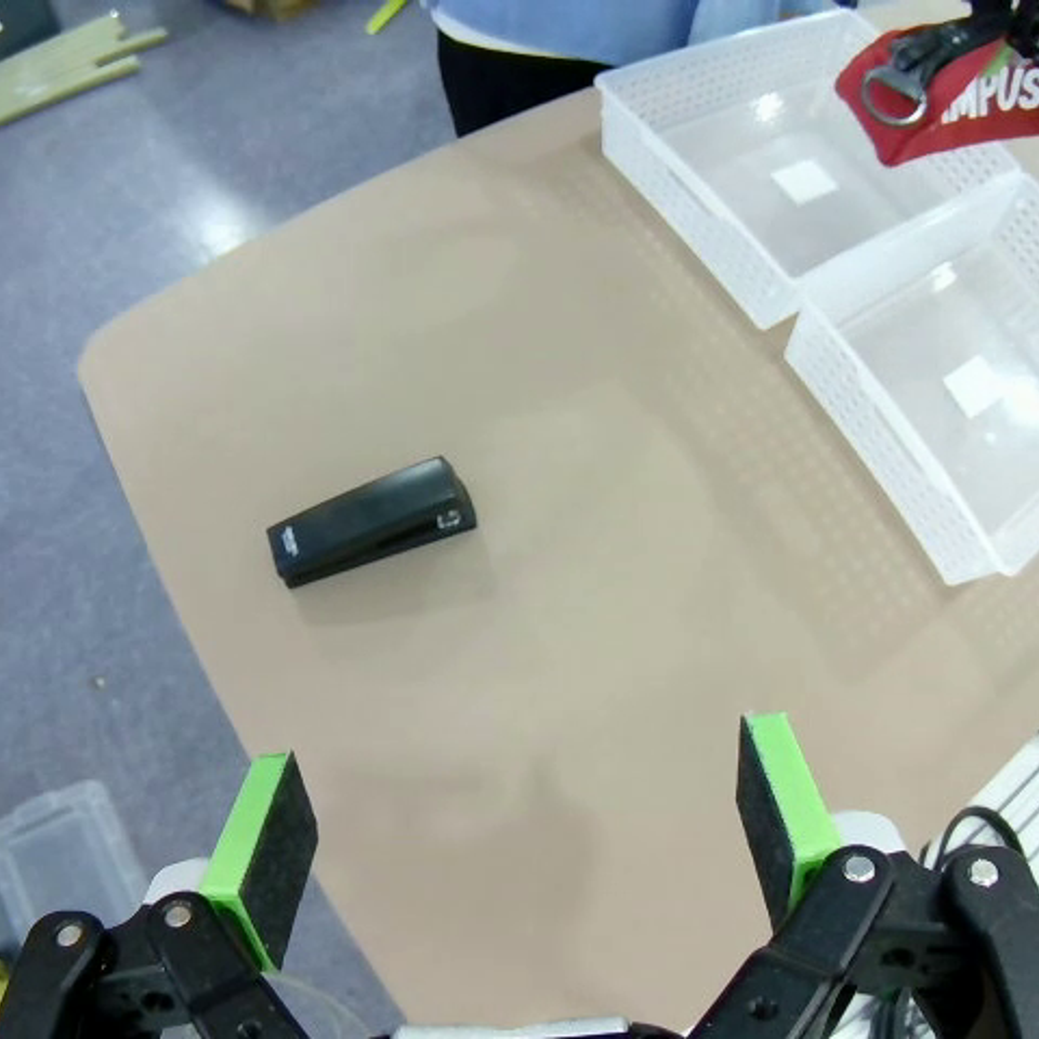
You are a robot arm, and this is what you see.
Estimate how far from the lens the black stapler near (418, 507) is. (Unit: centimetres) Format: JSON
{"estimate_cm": 42.6}
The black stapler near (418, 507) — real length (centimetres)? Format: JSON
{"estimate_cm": 11.5}
